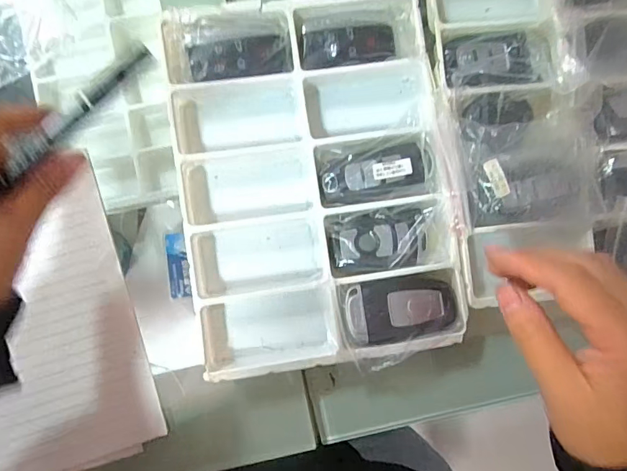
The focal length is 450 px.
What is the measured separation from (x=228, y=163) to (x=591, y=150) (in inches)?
9.54

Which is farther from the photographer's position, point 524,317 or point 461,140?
point 461,140

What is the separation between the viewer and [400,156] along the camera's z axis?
294 mm

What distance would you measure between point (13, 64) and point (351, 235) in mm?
254

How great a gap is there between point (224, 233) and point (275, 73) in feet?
0.370

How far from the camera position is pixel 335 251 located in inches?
11.77

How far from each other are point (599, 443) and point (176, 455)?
0.812 feet

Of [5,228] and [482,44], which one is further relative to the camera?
[482,44]

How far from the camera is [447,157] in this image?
0.953ft

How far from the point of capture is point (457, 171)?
0.948 feet

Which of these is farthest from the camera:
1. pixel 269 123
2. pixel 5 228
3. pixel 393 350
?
pixel 269 123

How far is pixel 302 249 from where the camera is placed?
30.9 cm

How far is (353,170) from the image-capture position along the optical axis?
29.6 centimetres

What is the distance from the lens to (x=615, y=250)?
0.293 meters

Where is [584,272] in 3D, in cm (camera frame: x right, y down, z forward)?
(12.4, 1.7, 20.4)

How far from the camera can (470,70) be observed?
30.2cm

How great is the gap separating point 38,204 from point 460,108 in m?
0.253

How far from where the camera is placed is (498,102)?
0.296m

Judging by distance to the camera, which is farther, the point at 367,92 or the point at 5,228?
the point at 367,92

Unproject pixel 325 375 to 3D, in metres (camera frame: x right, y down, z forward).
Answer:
(0.008, 0.097, 0.310)

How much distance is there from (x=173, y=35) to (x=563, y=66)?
259mm

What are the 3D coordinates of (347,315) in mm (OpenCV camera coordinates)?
(22, 51, 287)

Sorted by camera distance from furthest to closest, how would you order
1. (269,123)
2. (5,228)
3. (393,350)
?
1. (269,123)
2. (393,350)
3. (5,228)
